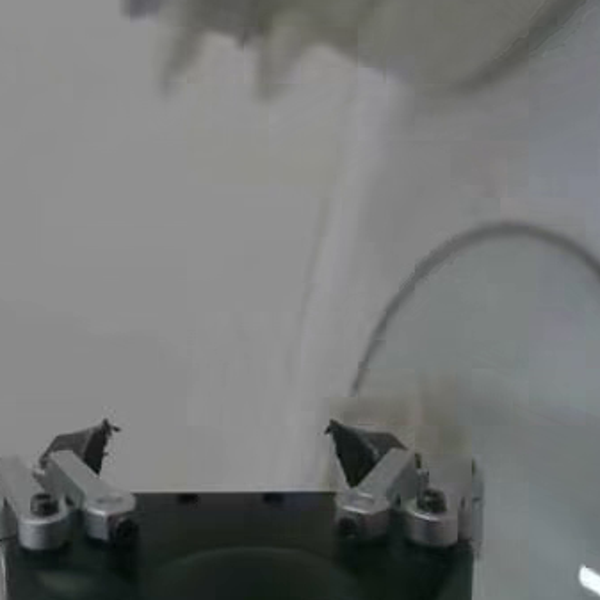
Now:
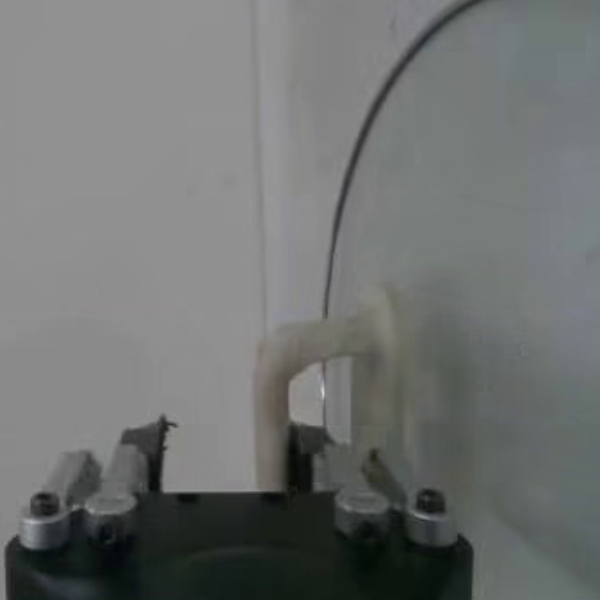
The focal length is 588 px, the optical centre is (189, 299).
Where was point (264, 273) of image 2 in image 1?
[298, 332]
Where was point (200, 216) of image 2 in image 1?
[259, 273]
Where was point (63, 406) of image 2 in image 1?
[105, 399]
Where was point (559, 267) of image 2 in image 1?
[532, 405]
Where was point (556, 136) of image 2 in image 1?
[549, 327]
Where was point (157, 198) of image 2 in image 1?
[228, 249]
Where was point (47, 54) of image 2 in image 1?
[172, 111]
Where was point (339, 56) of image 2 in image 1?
[414, 199]
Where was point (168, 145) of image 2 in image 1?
[248, 209]
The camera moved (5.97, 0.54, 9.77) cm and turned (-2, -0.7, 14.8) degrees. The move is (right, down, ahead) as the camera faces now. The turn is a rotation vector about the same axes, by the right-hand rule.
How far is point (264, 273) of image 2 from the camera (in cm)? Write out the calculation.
Same point in image 1: (298, 332)
Lens distortion: small
With the camera's turn undone = (298, 332) rotated by (2, 0.7, -14.8) degrees = (308, 282)
Disparity in x = 308 - 264 = 44 px
Pixels from centre = 308 - 189 = 119 px
Depth = (focal length * move right - pixels from centre * move ahead) / disparity = (588 * 5.97 - 119 * 9.77) / 44 = (3510.36 - 1162.63) / 44 = 2347.73 / 44 = 53.4 cm
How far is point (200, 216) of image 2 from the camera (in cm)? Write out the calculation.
Same point in image 1: (259, 273)
Lens distortion: small
With the camera's turn undone = (259, 273) rotated by (2, 0.7, -14.8) degrees = (255, 235)
Disparity in x = 255 - 200 = 55 px
Pixels from centre = 255 - 189 = 66 px
Depth = (focal length * move right - pixels from centre * move ahead) / disparity = (588 * 5.97 - 66 * 9.77) / 55 = (3510.36 - 644.82) / 55 = 2865.54 / 55 = 52.1 cm
